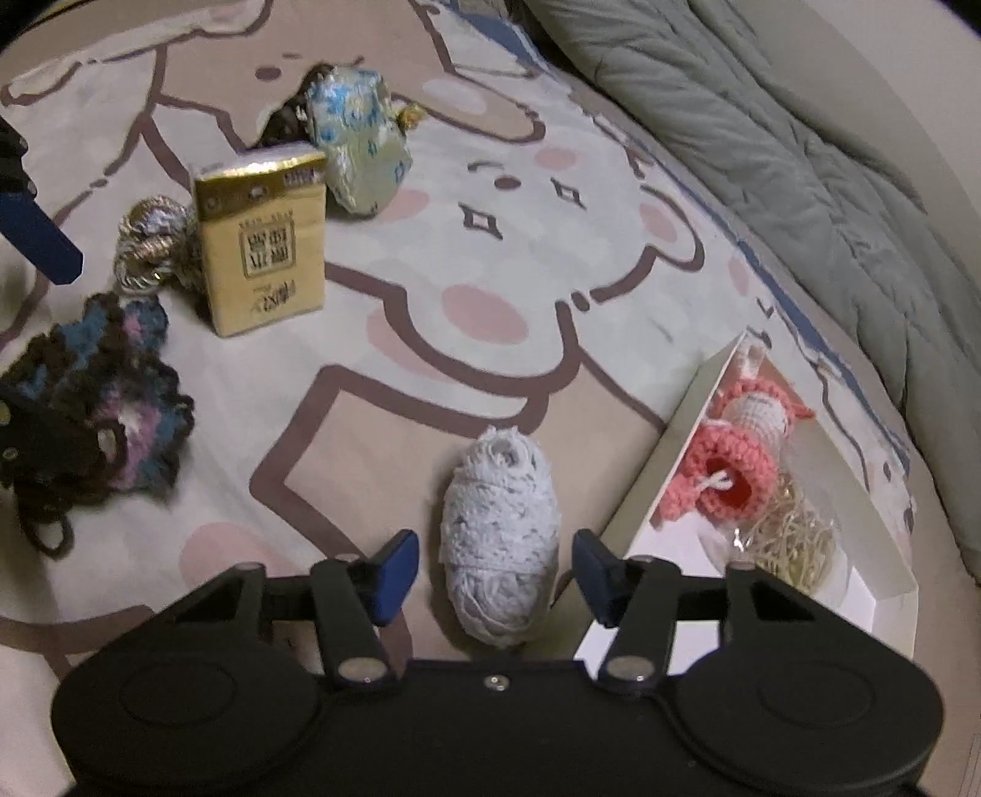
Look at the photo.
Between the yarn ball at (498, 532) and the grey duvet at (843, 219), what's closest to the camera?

the yarn ball

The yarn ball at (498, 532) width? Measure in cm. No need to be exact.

4 centimetres

